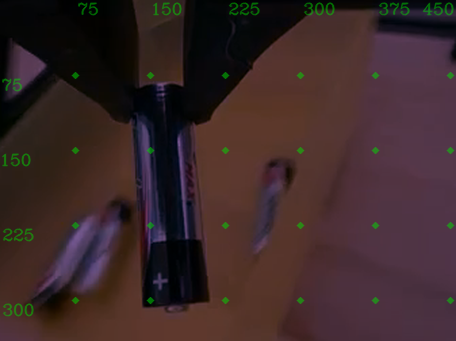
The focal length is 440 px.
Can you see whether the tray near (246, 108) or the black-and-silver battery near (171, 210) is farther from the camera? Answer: tray
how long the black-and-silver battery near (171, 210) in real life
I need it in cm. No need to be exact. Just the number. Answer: 5
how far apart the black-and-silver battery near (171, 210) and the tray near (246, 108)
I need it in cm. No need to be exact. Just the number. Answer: 17
